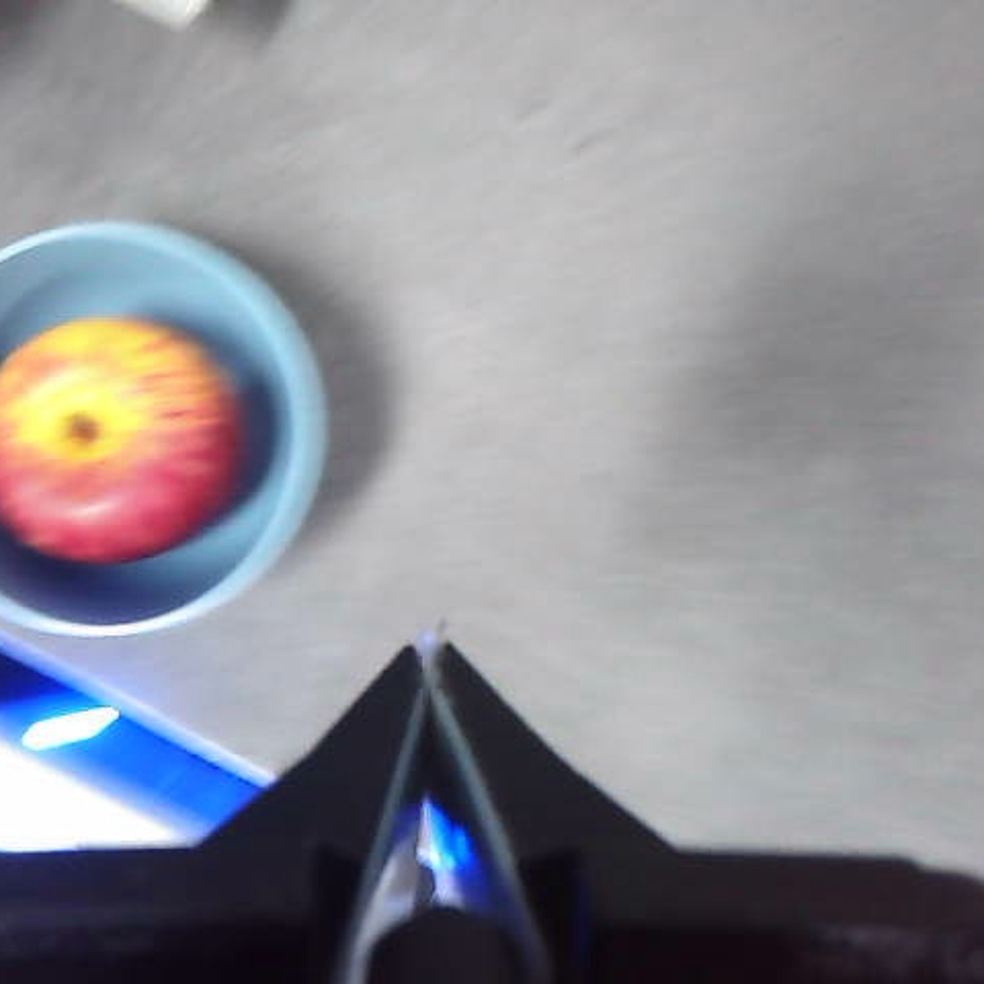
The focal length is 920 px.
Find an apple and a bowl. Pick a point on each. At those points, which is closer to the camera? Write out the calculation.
Apple: pixel (103, 429), depth ≈ 26.1 cm
Bowl: pixel (95, 267), depth ≈ 29.1 cm
Depths: 26.1 < 29.1
Closer: apple
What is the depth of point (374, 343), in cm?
32.8
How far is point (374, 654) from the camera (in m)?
0.320
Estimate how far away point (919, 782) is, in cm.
31.9
